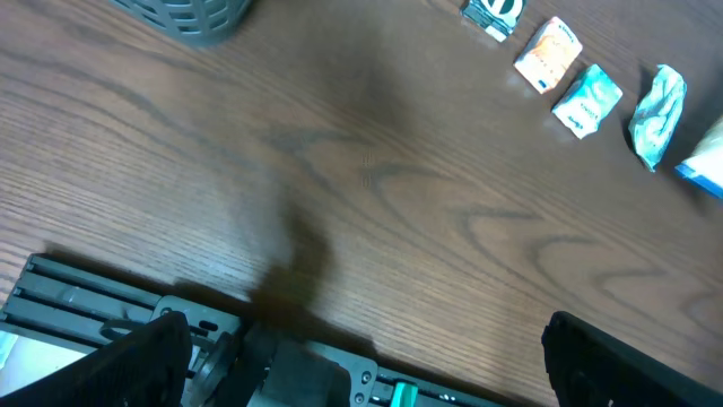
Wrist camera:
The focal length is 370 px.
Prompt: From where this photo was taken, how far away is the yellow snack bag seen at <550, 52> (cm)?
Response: Close to 42.4cm.

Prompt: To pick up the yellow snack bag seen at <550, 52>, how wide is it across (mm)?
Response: It's about 54mm across.

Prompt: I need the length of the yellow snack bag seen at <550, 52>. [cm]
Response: My estimate is 7.5cm.

